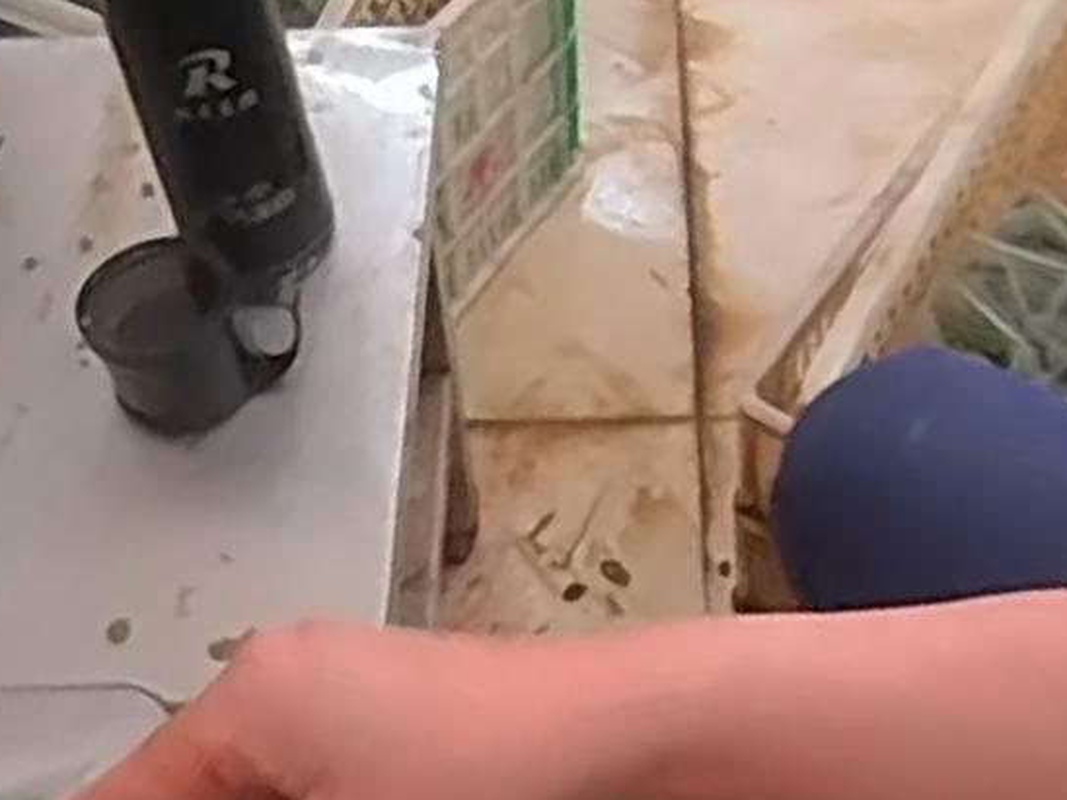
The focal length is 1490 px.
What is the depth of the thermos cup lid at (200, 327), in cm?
60.8
